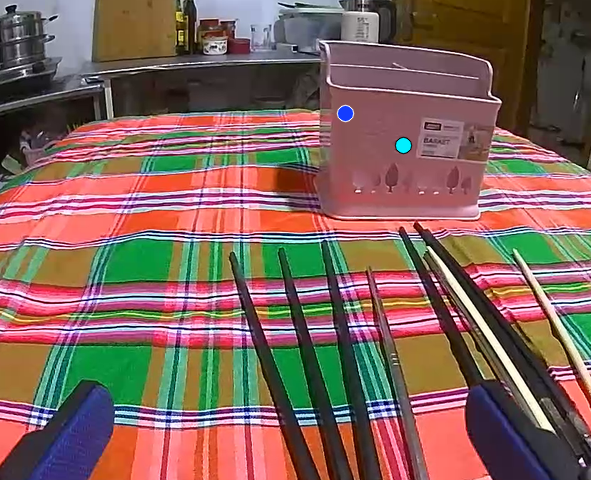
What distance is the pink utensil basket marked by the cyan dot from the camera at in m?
0.338
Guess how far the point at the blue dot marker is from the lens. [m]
0.323
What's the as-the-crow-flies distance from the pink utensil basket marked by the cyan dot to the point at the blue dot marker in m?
0.055
